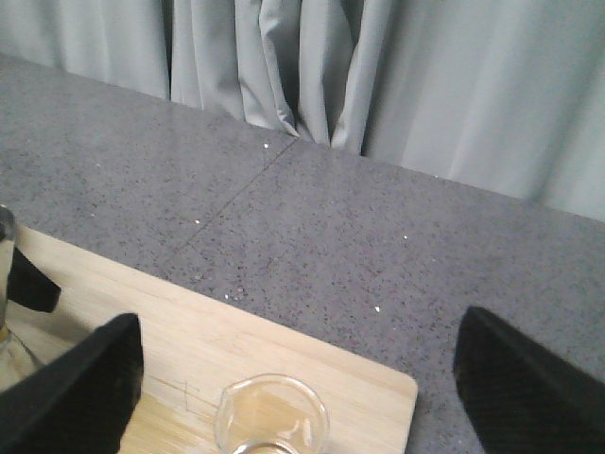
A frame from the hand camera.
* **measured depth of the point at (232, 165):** 52.9 centimeters
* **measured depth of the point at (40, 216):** 41.2 centimeters
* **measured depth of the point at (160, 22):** 61.8 centimeters
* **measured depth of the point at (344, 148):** 59.0 centimeters
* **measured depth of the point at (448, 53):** 52.2 centimeters
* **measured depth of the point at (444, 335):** 35.4 centimeters
